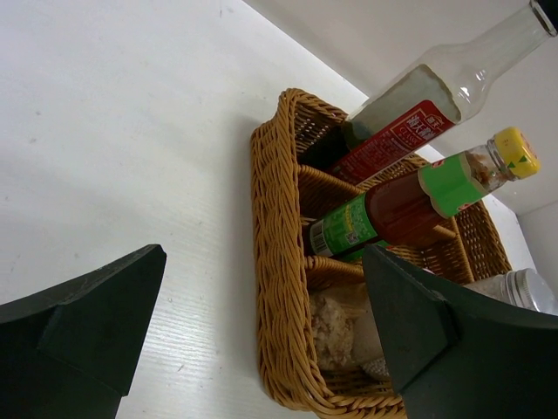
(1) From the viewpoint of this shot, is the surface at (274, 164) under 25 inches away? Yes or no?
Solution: Yes
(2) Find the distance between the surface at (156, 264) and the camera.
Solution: Roughly 5.6 inches from the viewpoint.
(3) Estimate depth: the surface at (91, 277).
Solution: Close to 4.1 inches.
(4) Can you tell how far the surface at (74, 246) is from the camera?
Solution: The camera is 8.6 inches from the surface at (74, 246).
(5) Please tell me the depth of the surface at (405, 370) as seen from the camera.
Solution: Looks like 4.0 inches.
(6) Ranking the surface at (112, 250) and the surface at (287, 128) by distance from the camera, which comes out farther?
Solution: The surface at (287, 128) is further away.
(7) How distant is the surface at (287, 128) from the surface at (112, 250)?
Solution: 6.8 inches or so.
